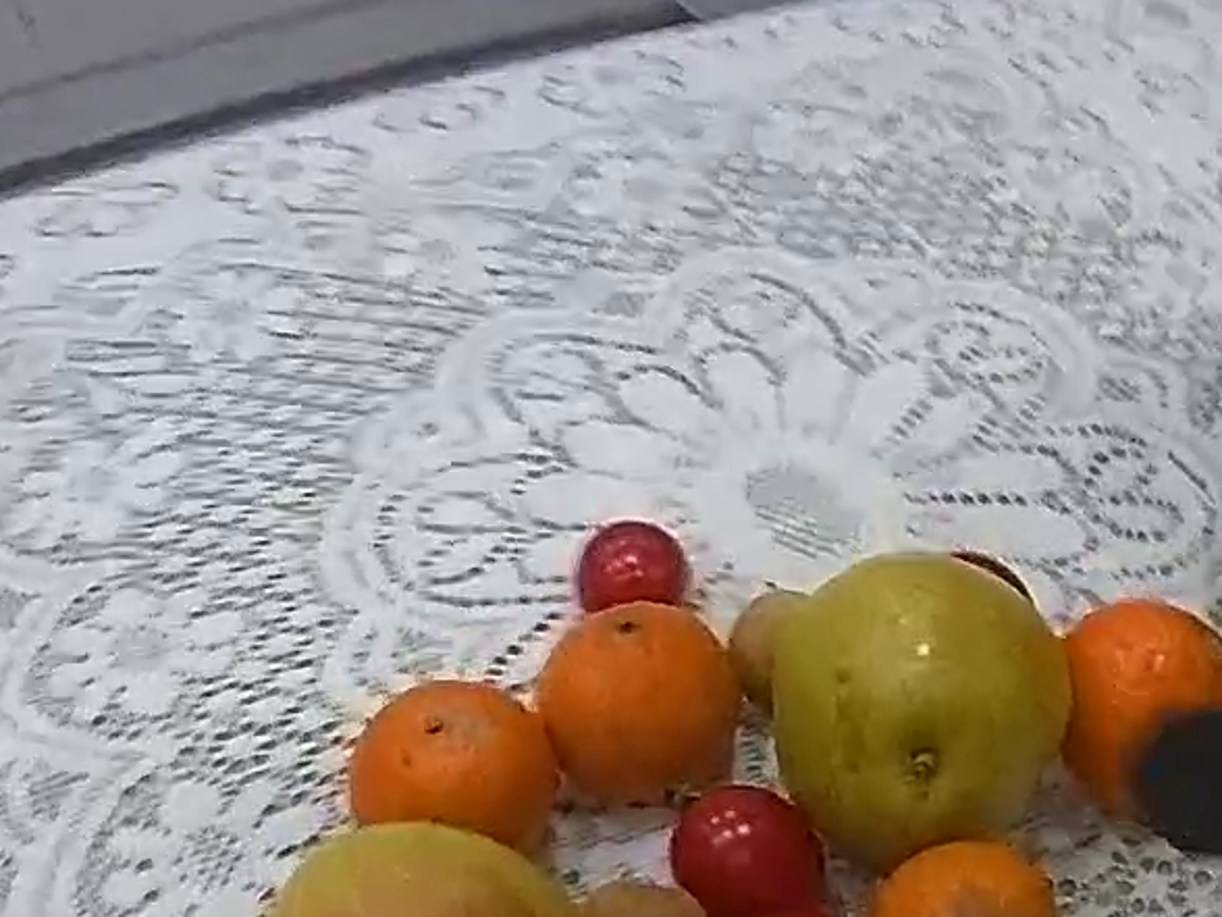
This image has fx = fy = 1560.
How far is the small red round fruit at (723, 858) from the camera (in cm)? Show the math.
Real span ~ 3.0 cm
Opposite edges: (671, 873), (813, 833)
Apparent span = sqrt((813 - 671)**2 + (873 - 833)**2) = 148 px
Distance = focal length * real span / apparent span = 1560 * 3.0 / 148 = 31.6 cm
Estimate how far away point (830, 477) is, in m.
0.412
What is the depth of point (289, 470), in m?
0.444
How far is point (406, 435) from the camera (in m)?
0.451
